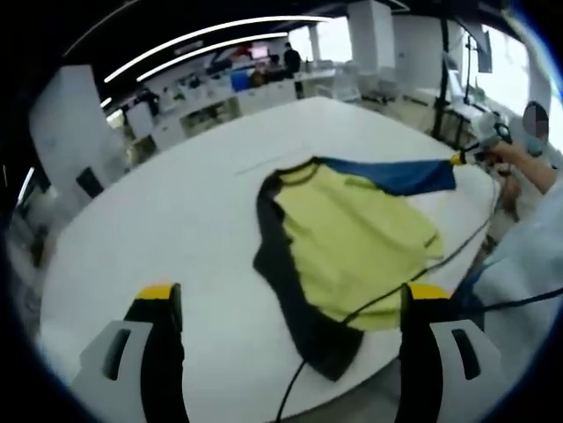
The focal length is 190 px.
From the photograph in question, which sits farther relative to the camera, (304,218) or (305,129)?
(305,129)

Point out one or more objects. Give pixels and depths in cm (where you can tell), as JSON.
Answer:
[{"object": "white table", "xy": [176, 211], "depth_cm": 46.2}, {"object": "black cable", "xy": [427, 270]}, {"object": "blue sleeve", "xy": [396, 174], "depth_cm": 42.2}, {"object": "garment", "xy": [352, 238], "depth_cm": 32.2}]

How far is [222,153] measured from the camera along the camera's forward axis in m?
0.669

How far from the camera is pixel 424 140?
55.8 cm

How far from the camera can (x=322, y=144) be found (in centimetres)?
60.0

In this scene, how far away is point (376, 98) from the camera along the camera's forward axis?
2.939 m

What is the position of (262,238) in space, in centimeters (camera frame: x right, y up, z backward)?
(-4.9, -5.8, -33.9)

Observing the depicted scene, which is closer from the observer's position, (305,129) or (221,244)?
(221,244)

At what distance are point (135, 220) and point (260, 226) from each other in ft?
1.567

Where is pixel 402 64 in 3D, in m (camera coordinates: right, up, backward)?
(2.741, 3.429, -2.896)

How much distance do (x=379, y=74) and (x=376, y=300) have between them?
3.921 meters

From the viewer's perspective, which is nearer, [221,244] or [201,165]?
[221,244]

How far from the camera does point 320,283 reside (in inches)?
10.46

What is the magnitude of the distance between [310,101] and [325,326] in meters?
1.168

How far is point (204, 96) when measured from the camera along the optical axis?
1.850 metres

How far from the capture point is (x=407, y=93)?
131.49 inches

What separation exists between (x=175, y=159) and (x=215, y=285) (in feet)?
2.286

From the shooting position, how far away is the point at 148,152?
2.311m
